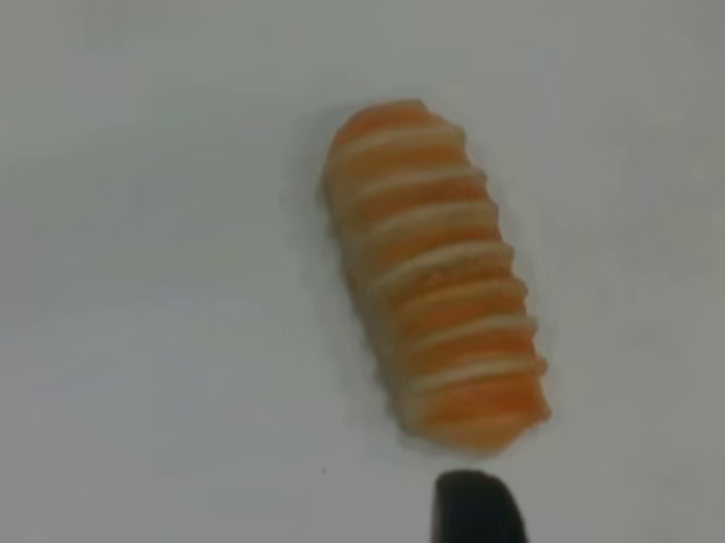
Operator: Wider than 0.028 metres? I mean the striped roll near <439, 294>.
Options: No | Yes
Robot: Yes
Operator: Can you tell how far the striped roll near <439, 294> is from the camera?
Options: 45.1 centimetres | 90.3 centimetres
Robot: 45.1 centimetres
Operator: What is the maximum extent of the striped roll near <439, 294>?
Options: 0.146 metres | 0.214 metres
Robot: 0.146 metres
